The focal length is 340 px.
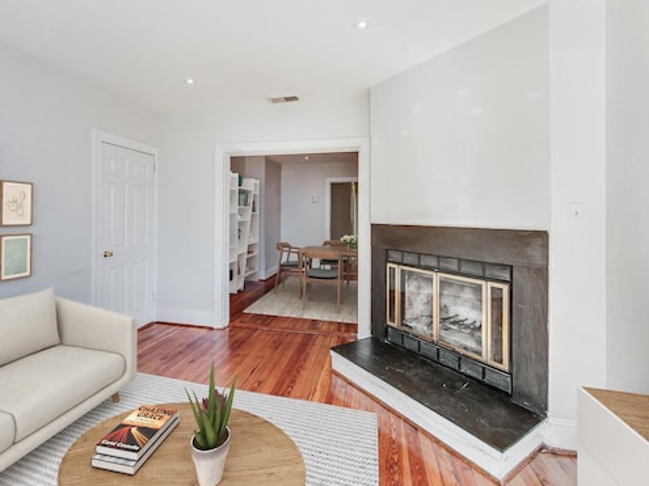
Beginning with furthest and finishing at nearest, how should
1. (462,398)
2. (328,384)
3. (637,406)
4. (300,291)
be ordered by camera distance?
(300,291), (328,384), (462,398), (637,406)

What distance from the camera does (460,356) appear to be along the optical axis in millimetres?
2402

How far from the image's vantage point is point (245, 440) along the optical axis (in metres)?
1.32

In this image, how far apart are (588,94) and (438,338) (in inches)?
67.1

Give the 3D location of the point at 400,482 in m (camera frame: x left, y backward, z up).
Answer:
(-0.35, -1.67, -1.13)

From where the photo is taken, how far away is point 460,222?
2370mm

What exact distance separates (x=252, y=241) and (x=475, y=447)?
457 cm

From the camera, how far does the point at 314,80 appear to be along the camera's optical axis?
289cm

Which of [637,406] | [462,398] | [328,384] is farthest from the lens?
[328,384]

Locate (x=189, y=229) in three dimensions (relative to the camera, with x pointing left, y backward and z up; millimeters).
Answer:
(1537, -3701, 152)

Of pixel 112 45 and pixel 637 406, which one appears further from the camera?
pixel 112 45

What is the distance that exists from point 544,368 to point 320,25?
2.38m

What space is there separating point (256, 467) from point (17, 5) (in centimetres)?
261

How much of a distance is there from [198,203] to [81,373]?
2.19 metres

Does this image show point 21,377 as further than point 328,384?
No

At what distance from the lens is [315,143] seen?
3416 millimetres

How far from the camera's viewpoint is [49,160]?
7.95 ft

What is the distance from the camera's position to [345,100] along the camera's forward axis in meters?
3.33

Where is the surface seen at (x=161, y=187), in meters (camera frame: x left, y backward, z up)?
(1.87, -3.71, 0.63)

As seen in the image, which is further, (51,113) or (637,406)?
(51,113)

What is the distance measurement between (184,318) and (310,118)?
2.61m

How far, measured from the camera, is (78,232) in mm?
2700

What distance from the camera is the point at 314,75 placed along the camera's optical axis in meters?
2.78
